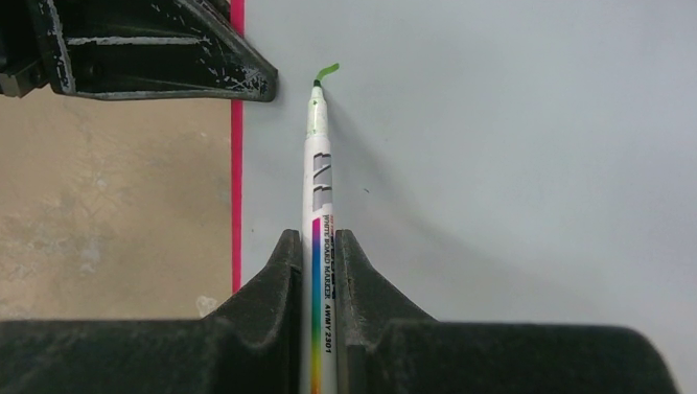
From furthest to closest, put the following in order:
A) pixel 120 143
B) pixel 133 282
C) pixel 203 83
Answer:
pixel 120 143, pixel 133 282, pixel 203 83

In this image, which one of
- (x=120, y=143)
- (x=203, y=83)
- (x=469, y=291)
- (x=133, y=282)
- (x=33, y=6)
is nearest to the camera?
(x=33, y=6)

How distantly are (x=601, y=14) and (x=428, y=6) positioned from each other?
0.183 feet

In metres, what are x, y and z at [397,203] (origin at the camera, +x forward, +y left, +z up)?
(0.220, -0.023, -0.003)

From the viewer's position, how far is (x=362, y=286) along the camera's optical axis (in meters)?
0.096

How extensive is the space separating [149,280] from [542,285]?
0.962ft

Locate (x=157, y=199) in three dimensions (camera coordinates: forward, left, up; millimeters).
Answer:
(383, 165, -2)

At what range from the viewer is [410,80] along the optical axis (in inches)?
7.09

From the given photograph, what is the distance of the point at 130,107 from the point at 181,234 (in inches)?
5.20

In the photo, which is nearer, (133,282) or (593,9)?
(593,9)

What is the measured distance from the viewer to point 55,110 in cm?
40.4

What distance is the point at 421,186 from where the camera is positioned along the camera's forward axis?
21.1cm

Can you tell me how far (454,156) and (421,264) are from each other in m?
0.069

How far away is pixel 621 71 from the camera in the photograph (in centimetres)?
16.1

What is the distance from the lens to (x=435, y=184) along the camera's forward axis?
0.209 metres

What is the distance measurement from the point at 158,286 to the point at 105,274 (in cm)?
4.7

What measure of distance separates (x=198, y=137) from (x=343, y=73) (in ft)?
0.822

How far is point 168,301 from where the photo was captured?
1.184 feet

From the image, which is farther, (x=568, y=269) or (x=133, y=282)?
(x=133, y=282)

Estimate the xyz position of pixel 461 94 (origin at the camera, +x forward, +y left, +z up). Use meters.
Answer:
(0.179, -0.044, 0.040)

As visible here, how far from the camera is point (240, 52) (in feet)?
0.577

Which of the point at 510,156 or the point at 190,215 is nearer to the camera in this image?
the point at 510,156

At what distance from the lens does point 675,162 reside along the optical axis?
0.178 metres
